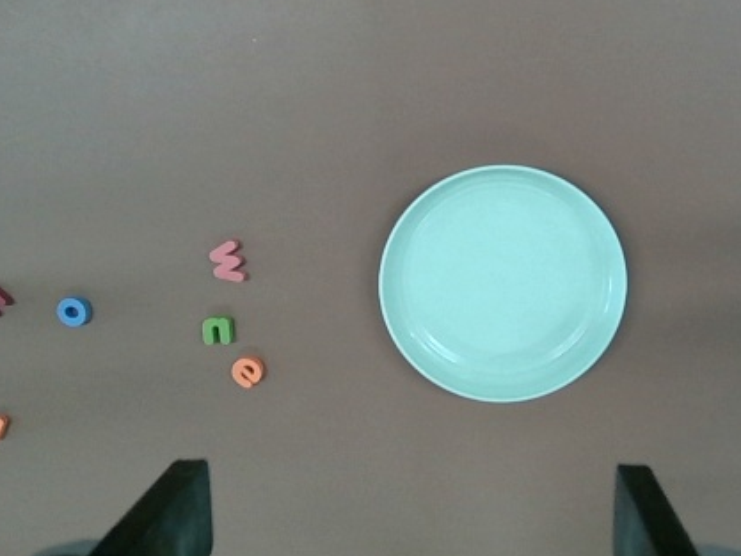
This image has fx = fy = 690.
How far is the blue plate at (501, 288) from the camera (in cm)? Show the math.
True size ≈ 19.6 cm
Edge pixels: (395, 229), (611, 337)
Size in pixels = √((611 − 395)² + (337 − 229)²) = 241 px
Depth = focal length × true size / size in pixels = 690 × 19.6 / 241 = 56.1 cm
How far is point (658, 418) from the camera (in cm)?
59.8
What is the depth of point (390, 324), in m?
0.557
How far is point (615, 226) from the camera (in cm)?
56.4
